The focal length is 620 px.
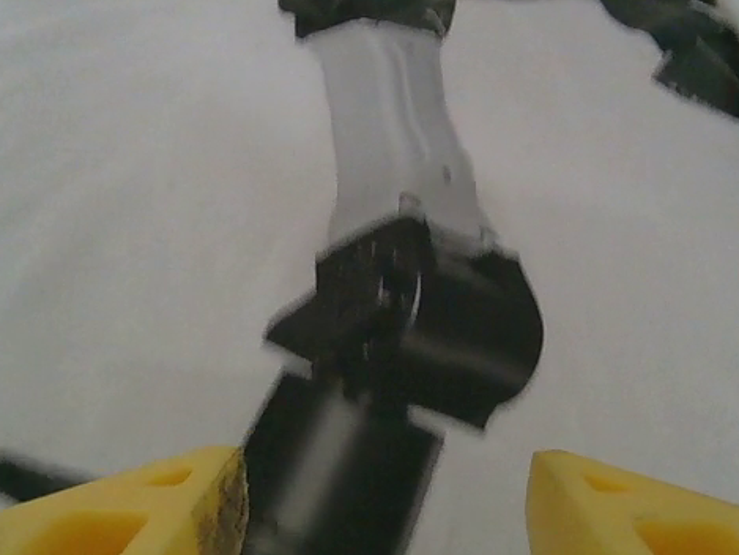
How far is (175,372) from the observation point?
13.1 centimetres

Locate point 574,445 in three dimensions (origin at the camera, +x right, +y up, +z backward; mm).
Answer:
(45, -37, -136)

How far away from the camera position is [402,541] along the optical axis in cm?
11.0

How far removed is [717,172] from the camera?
0.630 feet

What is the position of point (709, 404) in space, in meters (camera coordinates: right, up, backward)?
(0.081, -0.030, -0.145)

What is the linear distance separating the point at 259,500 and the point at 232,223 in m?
0.071

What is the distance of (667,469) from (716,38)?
179mm

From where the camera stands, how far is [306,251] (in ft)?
0.507

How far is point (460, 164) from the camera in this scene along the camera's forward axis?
0.588 feet

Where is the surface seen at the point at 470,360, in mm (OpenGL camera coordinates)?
(21, -17, -131)

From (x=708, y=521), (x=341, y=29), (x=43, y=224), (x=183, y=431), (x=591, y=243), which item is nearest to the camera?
(x=708, y=521)

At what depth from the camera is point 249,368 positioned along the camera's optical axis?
5.31 inches

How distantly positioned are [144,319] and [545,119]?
0.135m

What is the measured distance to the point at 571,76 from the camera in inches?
8.27

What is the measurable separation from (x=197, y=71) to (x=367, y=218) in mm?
73

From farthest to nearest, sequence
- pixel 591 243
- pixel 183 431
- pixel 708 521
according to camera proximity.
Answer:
pixel 591 243, pixel 183 431, pixel 708 521

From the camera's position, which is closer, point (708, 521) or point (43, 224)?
point (708, 521)

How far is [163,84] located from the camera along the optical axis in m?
0.181

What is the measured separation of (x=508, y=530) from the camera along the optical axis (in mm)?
123

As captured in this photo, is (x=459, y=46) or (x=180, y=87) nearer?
(x=180, y=87)

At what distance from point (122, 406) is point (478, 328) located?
75mm

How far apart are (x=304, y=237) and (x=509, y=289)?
52 millimetres

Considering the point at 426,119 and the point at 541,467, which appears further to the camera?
the point at 426,119
